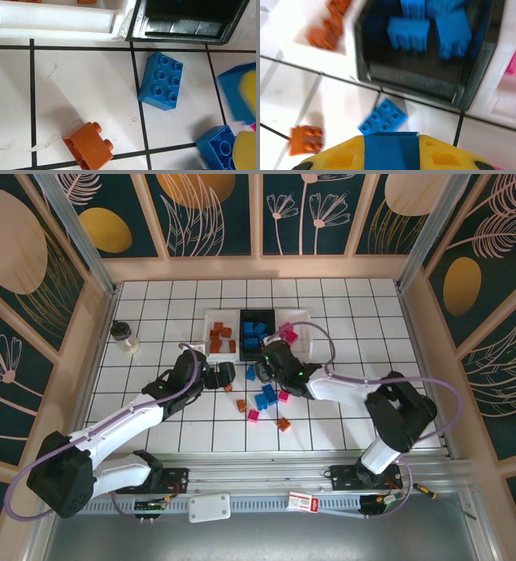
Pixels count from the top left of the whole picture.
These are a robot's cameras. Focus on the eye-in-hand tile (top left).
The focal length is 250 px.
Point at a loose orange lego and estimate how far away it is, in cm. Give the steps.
Position in the image: (89, 146)
Endpoints: (78, 128), (103, 166)
Size in pixels = sqrt((103 - 78)^2 + (166 - 128)^2) = 45 px
Real size ≈ 3.2 cm
Distance = focal length * real size / size in pixels = 250 * 3.2 / 45 = 17.8 cm
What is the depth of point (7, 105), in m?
0.199
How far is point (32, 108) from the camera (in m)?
0.205
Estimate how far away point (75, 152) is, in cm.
19.5
